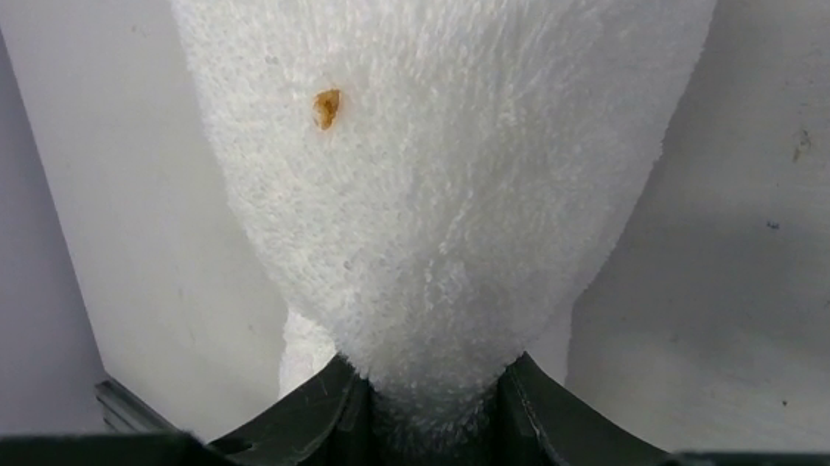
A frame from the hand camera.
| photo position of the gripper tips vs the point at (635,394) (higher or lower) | higher |
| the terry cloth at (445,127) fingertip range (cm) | 7.9 |
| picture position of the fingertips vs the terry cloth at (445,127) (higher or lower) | lower |
